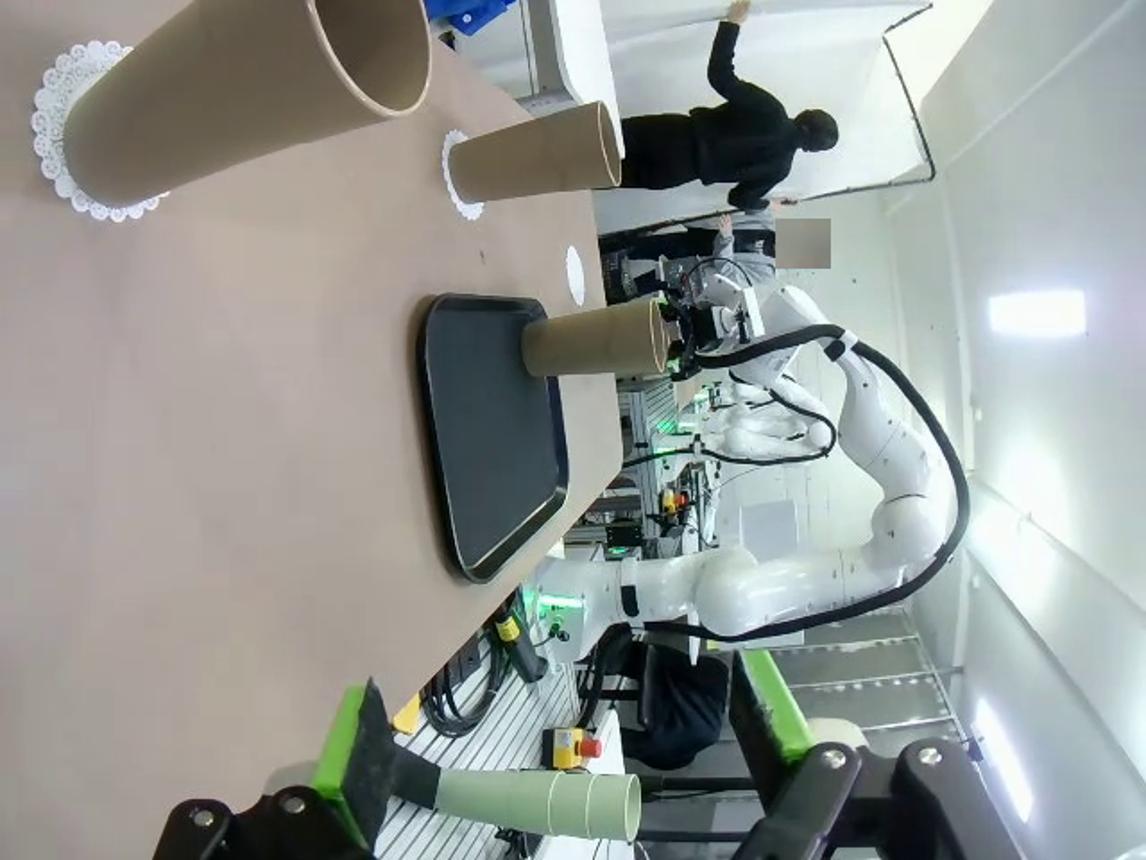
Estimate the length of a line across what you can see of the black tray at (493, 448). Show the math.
Real span ≈ 26.0 cm
Edge pixels: (475, 296), (512, 558)
Span in the image = √((512 − 475)² + (558 − 296)²) = 265 px
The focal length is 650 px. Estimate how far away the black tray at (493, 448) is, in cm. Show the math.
Depth = focal length × real span ÷ span in the image = 650 × 26.0 ÷ 265 = 63.8 cm
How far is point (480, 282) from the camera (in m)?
0.65
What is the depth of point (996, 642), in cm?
303.3
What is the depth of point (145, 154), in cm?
20.1
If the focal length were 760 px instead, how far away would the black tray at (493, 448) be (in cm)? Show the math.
Depth = focal length × real span ÷ span in the image = 760 × 26.0 ÷ 265 = 74.6 cm
